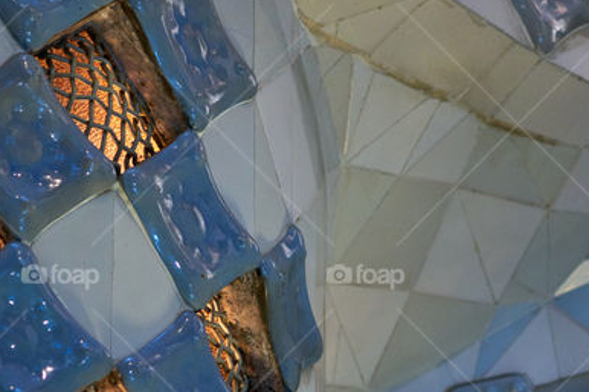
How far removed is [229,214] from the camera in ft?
7.96

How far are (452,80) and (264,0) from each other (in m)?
0.59

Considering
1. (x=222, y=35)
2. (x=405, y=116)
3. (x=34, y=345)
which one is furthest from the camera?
(x=405, y=116)

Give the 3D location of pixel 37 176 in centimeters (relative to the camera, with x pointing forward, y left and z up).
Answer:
(216, 30, 2)

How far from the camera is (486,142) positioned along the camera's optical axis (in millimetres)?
3300

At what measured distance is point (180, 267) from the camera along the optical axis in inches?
91.1

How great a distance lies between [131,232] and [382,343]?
3.91 ft

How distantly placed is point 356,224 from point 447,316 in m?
0.30

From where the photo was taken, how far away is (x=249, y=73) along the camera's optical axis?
254cm

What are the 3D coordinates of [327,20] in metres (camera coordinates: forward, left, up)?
(2.90, -0.05, 0.27)

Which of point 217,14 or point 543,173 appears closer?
point 217,14

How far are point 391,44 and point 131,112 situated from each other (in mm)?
742

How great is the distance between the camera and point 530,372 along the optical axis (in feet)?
11.3

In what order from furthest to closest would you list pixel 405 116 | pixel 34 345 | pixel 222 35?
pixel 405 116 > pixel 222 35 > pixel 34 345

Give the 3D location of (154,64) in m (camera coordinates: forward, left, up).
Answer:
(2.39, 0.18, 0.17)

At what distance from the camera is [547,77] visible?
3.15 metres

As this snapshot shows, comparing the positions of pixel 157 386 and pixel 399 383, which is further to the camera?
pixel 399 383

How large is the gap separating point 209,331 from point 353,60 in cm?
74

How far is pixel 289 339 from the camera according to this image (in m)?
2.58

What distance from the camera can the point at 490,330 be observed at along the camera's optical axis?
11.4 feet

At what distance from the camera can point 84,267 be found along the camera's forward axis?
219 cm

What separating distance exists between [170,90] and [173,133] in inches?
2.2

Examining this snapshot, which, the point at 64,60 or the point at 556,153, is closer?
the point at 64,60
